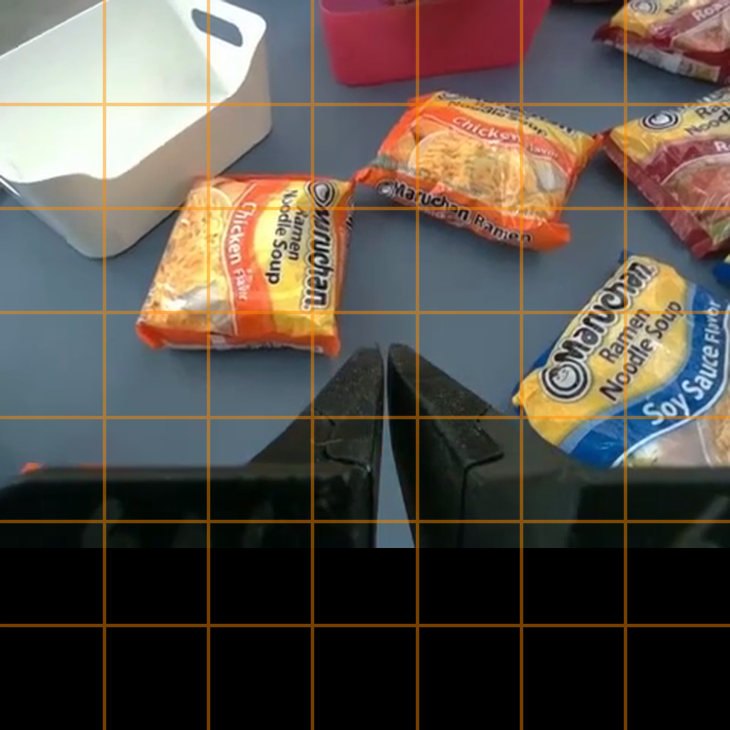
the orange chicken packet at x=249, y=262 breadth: 10.6 cm
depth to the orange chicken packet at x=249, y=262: 27.4 cm
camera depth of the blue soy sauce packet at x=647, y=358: 23.2 cm
